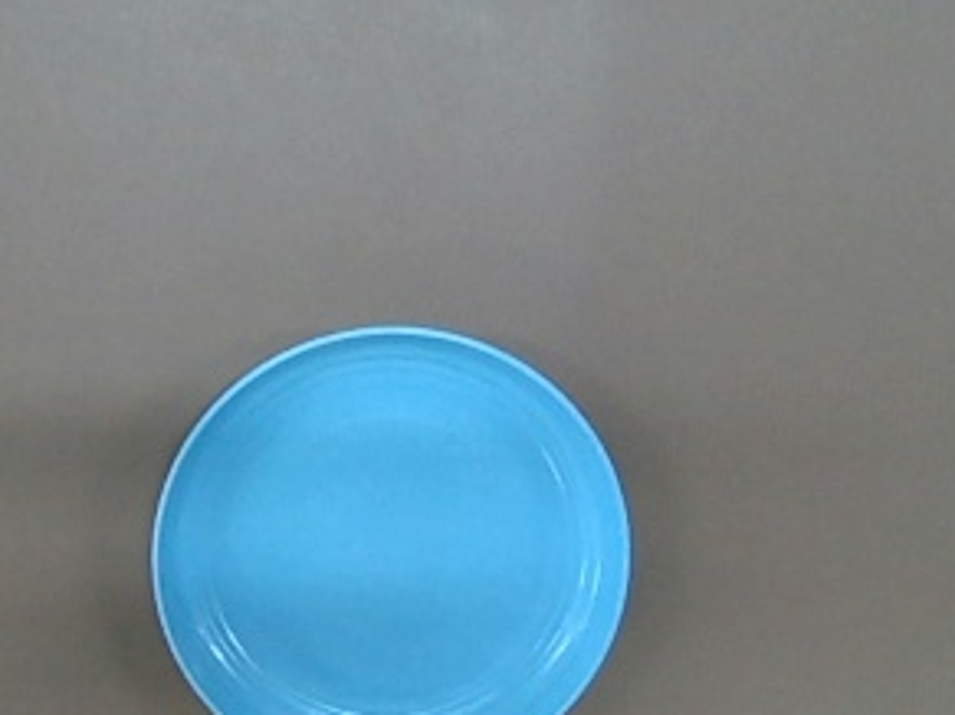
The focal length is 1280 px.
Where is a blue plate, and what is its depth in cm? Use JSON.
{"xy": [392, 523], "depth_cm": 53.8}
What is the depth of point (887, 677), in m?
0.564
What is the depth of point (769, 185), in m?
0.526
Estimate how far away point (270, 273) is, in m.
0.526
